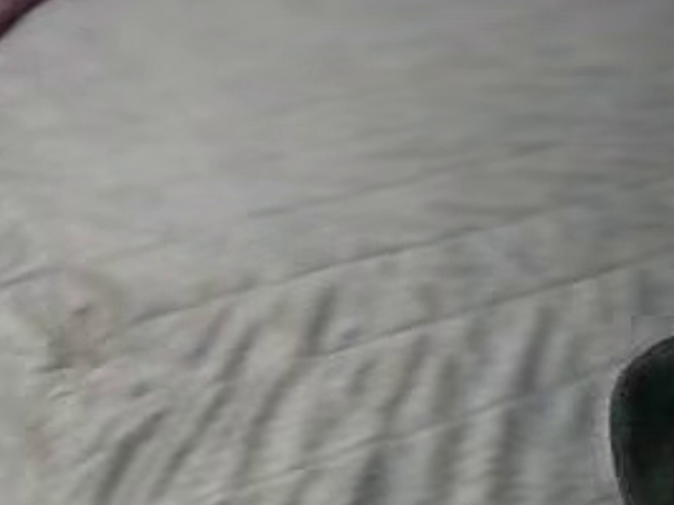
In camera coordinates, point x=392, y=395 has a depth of 0.65m.
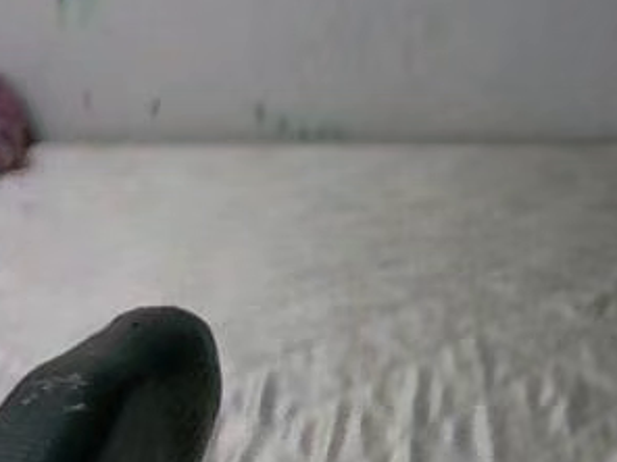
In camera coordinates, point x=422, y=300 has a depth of 0.97m.
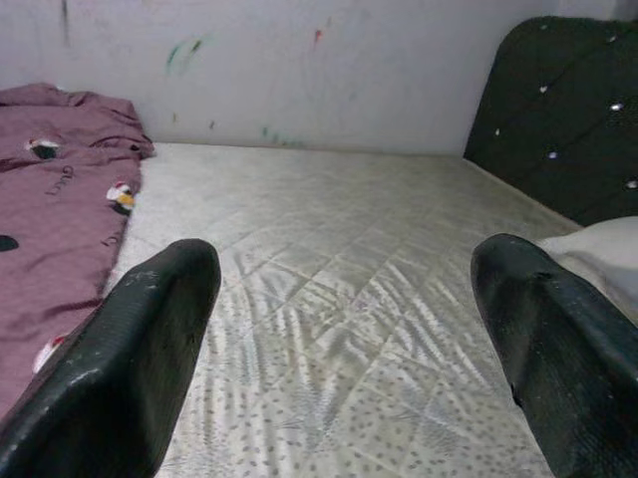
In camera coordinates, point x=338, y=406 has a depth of 0.53m.
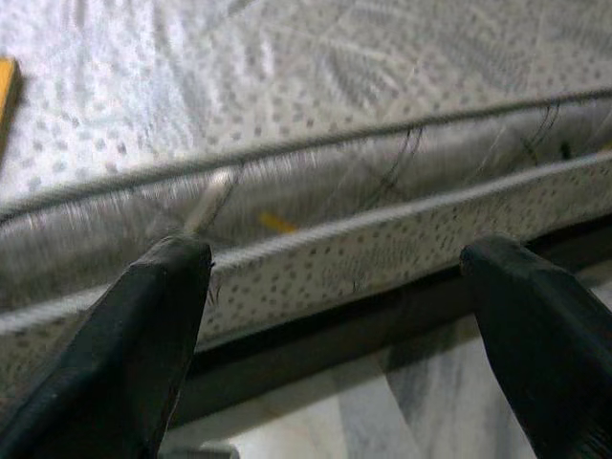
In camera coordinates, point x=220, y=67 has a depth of 0.32m.
